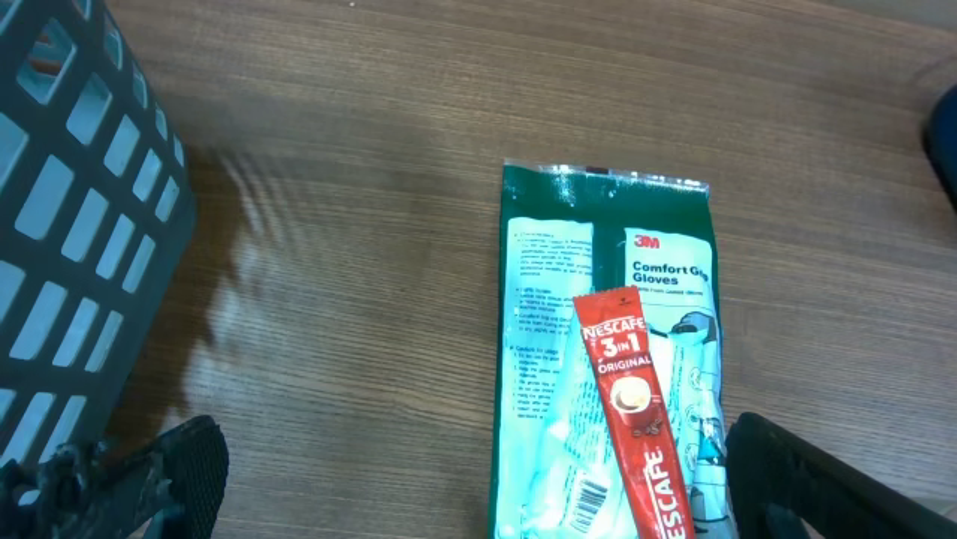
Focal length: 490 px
(1) Where is the red-orange plastic packet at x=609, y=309 left-right relative to the gripper fingers, and how far?
Solution: right 64 mm
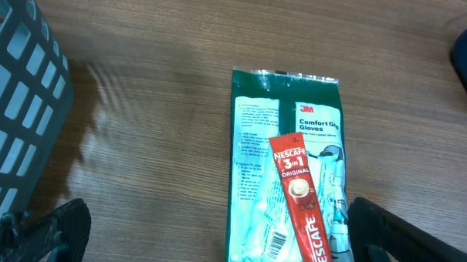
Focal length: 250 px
(2) Where is the package at x=285, y=103 left-right relative to the gripper fingers, and how far?
Solution: right 76 mm
